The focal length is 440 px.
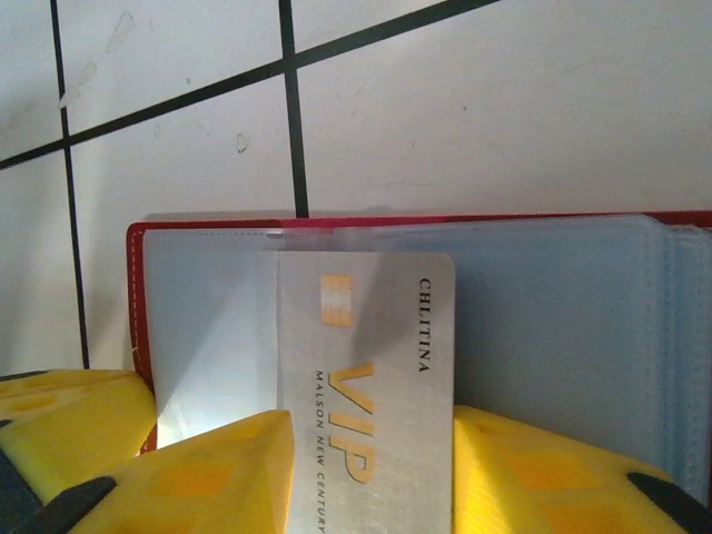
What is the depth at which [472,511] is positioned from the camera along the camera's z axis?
0.240ft

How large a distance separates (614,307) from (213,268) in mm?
96

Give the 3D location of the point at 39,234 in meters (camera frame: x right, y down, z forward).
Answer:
(-0.123, -0.015, 0.170)

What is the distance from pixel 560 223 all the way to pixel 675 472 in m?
0.048

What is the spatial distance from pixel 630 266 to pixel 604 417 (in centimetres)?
2.8

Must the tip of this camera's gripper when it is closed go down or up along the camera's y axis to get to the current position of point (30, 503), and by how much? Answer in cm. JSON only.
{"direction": "down", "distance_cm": 2.1}

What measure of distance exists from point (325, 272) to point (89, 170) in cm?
11.2

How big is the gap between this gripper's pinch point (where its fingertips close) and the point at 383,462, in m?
0.007

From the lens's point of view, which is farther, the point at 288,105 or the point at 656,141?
the point at 288,105

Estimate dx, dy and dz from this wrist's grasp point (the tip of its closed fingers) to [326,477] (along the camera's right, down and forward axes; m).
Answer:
(-0.009, 0.011, 0.004)

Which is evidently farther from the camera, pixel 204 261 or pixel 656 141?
pixel 204 261

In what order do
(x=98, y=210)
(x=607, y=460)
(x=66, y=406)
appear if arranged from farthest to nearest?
(x=98, y=210) > (x=66, y=406) > (x=607, y=460)

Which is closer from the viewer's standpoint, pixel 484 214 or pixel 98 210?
pixel 484 214

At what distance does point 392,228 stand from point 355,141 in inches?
0.94

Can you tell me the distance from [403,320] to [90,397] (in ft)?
0.303

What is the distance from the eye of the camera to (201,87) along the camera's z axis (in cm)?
12.8

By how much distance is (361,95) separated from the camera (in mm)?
106

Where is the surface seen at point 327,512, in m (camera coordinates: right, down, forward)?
(-0.006, 0.053, 0.097)

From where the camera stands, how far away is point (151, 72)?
5.42 inches

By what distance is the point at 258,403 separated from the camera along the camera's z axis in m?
0.113

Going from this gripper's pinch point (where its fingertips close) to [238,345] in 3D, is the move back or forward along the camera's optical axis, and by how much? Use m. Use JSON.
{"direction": "forward", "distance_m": 0.023}

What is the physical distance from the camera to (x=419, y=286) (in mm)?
82

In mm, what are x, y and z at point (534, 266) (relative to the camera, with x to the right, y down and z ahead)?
(34, -1, 84)

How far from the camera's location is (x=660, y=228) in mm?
75

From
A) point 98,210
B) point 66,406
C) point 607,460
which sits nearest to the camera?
point 607,460

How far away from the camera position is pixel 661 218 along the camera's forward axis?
0.080 meters

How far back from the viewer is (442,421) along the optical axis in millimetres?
82
